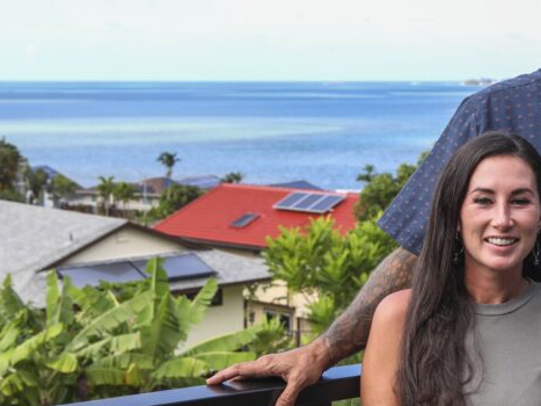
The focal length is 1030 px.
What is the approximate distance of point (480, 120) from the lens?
170cm

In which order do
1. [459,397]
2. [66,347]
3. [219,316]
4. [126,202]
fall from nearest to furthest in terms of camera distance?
[459,397]
[66,347]
[219,316]
[126,202]

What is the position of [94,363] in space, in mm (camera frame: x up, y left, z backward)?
(-1090, 1194, -7031)

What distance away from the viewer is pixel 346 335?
67.4 inches

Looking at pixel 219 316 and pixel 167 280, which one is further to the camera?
pixel 219 316

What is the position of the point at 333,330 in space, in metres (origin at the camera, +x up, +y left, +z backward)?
(-0.21, -0.10, -1.70)

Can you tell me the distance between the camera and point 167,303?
681 cm

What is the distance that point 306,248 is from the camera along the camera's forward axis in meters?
18.1

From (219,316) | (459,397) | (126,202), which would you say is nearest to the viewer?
(459,397)

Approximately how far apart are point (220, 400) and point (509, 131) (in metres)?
0.64

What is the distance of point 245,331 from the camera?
6867mm

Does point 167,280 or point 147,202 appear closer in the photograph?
point 167,280

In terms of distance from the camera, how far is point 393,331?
161 cm

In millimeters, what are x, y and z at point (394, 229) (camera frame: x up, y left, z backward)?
(-45, -213, -1765)

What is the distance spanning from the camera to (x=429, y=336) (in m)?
1.55

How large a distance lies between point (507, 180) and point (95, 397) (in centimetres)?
624

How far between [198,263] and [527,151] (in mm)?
27044

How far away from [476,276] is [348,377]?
304 mm

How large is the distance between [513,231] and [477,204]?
0.22ft

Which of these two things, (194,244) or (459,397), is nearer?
(459,397)

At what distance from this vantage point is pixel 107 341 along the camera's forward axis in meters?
6.84

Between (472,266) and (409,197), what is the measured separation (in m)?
0.21

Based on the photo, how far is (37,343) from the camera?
610 cm
